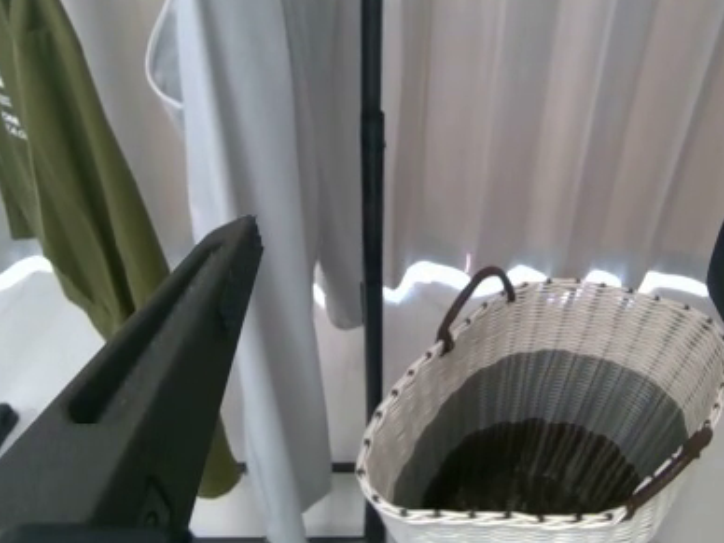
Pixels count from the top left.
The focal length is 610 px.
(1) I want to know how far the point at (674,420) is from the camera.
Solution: about 85.5 centimeters
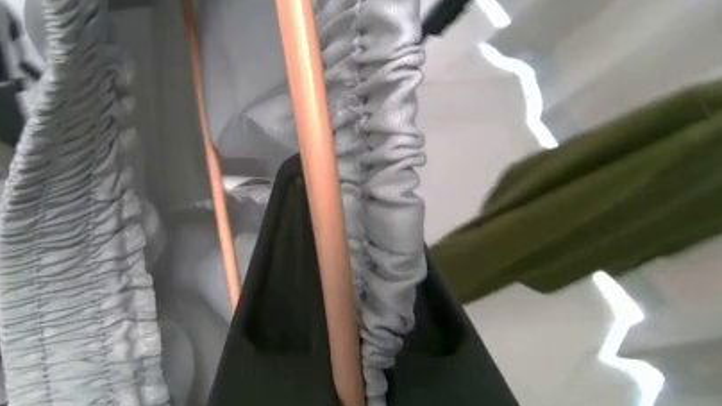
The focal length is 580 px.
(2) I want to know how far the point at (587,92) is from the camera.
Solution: about 146.4 centimeters
